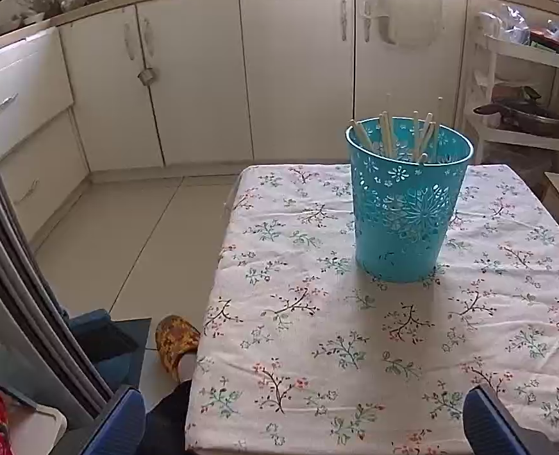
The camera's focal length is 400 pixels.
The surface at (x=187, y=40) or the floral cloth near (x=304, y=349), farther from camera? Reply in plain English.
the surface at (x=187, y=40)
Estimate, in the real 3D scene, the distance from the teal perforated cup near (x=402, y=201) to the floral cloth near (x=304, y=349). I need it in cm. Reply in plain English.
It comes to 17.3 cm.
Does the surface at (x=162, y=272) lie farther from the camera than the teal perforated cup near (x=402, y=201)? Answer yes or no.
Yes.
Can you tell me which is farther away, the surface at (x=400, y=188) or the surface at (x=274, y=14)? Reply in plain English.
The surface at (x=274, y=14), by depth.
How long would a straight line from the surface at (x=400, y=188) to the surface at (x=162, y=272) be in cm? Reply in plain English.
approx 92.4 cm
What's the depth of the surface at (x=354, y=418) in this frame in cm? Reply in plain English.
That's 30.2 cm.
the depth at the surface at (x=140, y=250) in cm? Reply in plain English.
The depth is 124.0 cm.
